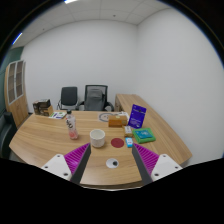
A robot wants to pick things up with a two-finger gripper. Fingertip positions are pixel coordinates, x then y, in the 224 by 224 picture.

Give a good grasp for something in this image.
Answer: [[64, 116], [74, 115]]

